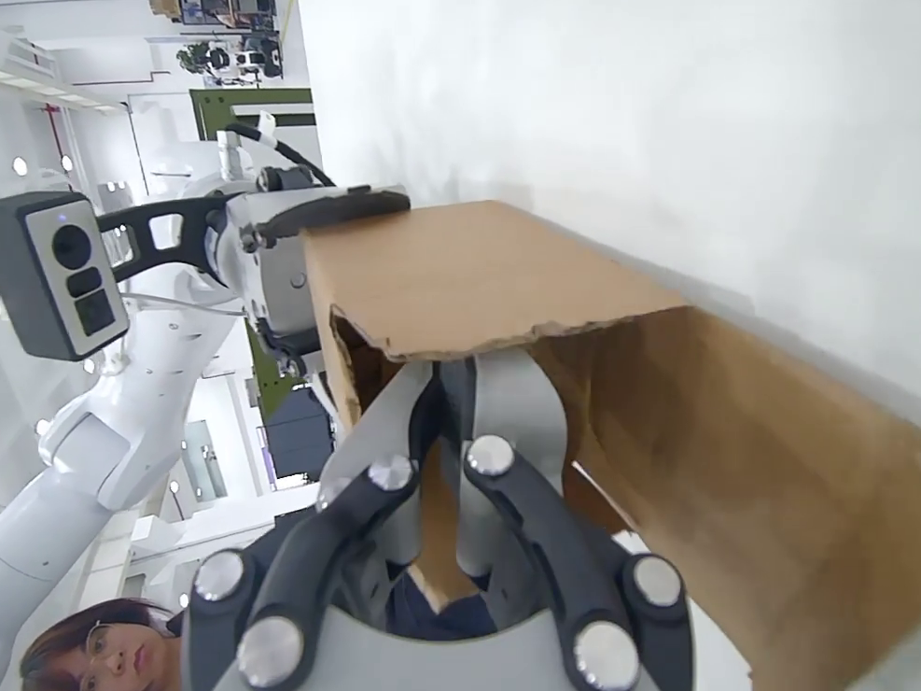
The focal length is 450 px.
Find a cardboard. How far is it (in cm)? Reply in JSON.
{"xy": [801, 516], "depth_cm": 8.1}
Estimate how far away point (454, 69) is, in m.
0.199
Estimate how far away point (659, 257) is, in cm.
11.4
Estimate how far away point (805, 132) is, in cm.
7.5
